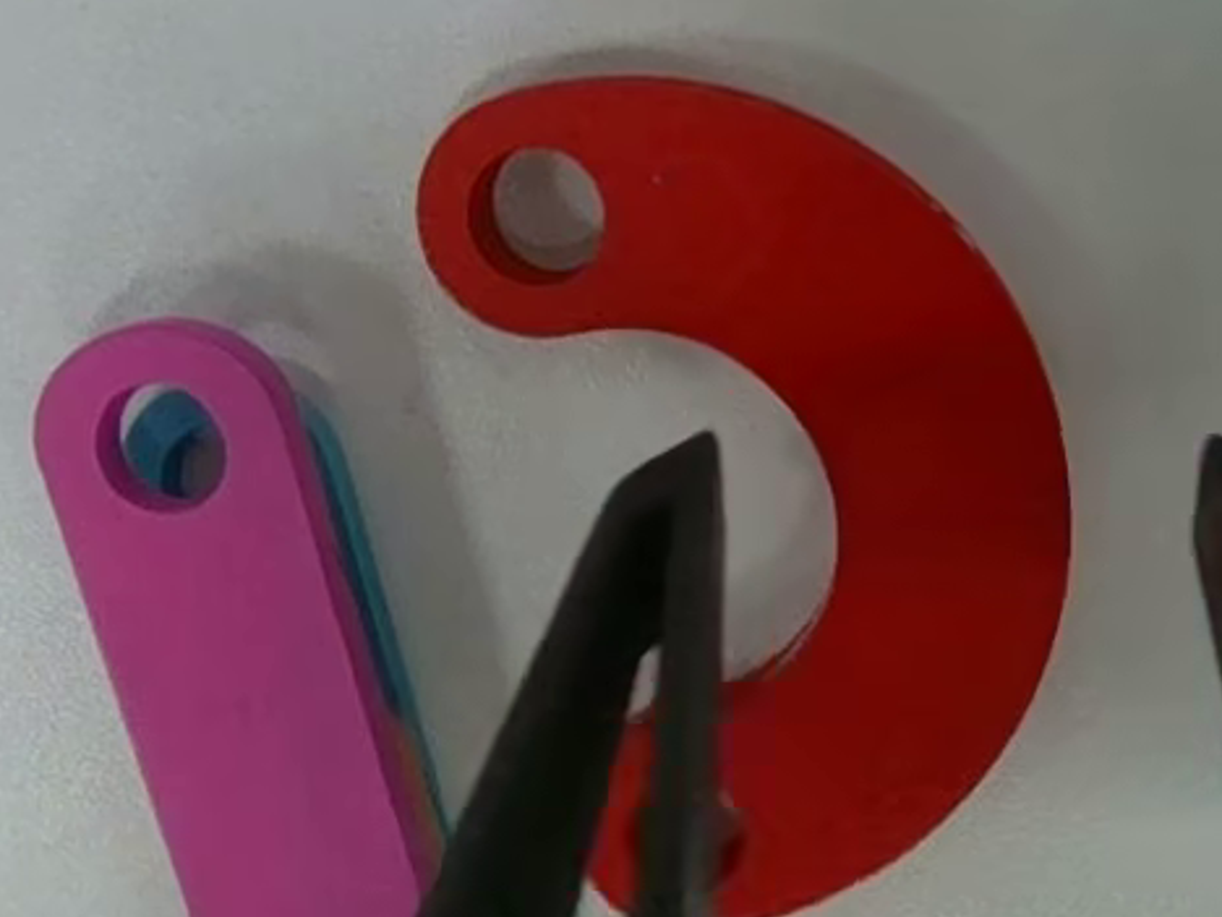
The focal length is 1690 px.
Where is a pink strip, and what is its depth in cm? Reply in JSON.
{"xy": [215, 581], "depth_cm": 12.9}
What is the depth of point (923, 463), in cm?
13.1
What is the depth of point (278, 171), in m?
0.131
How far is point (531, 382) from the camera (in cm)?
13.5
